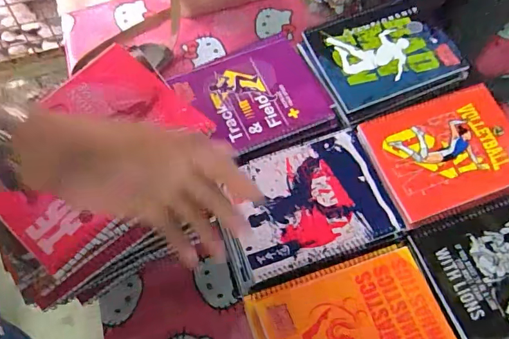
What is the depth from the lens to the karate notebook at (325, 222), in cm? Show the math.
Edge pixels: (224, 237), (379, 178)
True span across the line of sight ~ 21.0 cm
Apparent span = sqrt((379 - 224)**2 + (237 - 178)**2) = 166 px
Focal length ~ 440 px
Depth = focal length * true span / apparent span = 440 * 21.0 / 166 = 55.7 cm
